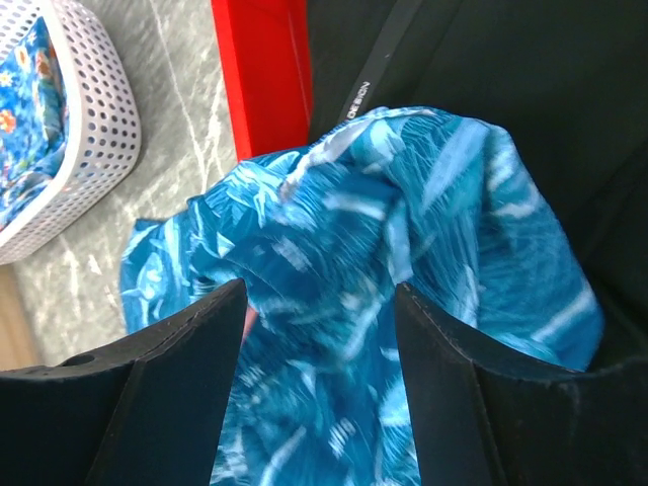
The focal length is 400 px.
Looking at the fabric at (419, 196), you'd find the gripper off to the left in this shot.
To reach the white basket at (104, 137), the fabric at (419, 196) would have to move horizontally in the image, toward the left.
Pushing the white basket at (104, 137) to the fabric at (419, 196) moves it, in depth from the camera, closer
